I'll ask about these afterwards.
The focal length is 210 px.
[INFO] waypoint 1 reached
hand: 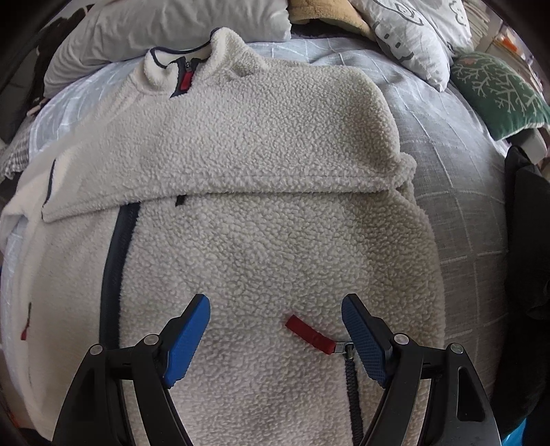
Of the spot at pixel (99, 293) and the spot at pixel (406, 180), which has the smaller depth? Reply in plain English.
The spot at pixel (99, 293), it seems.
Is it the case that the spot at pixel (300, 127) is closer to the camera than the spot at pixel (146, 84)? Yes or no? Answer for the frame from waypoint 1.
yes
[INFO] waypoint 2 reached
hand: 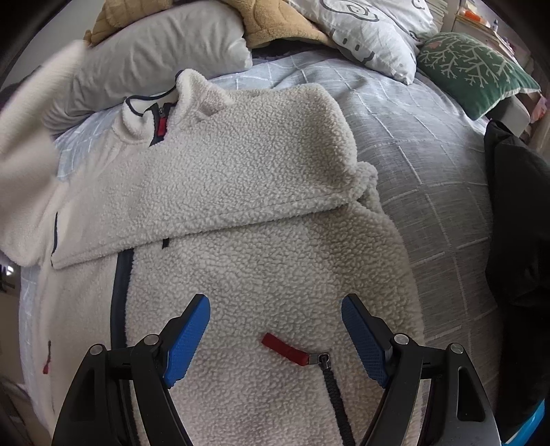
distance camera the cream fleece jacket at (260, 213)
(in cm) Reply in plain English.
Around 18.2 cm.
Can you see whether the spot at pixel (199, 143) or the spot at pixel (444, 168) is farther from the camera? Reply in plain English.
It's the spot at pixel (199, 143).
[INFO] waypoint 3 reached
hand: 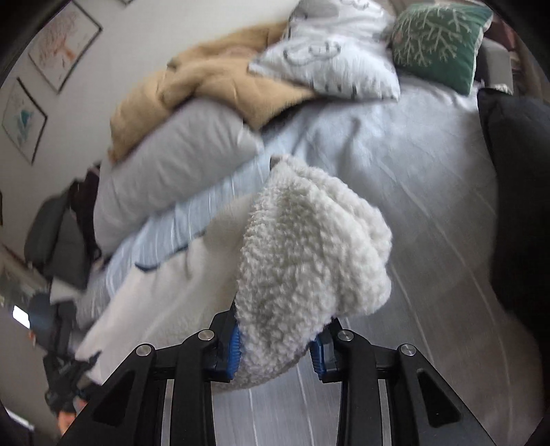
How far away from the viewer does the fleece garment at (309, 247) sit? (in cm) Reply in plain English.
8.5 cm or so.
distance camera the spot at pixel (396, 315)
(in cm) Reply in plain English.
Looks like 16.6 cm.
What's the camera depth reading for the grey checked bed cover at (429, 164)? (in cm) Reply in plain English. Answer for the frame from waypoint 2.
18.0 cm, roughly.
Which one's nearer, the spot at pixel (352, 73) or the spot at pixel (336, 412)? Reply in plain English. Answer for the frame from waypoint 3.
The spot at pixel (336, 412) is nearer.
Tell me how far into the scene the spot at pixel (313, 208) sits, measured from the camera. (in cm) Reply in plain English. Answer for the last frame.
Roughly 8.9 cm from the viewpoint.
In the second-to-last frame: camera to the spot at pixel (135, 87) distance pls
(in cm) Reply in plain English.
Looks like 30.3 cm.
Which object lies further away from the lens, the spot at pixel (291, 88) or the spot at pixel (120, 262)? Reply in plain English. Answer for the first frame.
The spot at pixel (291, 88) is further away.
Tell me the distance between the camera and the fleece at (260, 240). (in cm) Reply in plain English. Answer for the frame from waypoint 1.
It's about 15.9 cm away.
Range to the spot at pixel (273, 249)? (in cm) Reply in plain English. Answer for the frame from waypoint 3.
Around 9.4 cm.
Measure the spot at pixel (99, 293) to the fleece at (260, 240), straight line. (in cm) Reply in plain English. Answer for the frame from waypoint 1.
I'd say 15.1 cm.
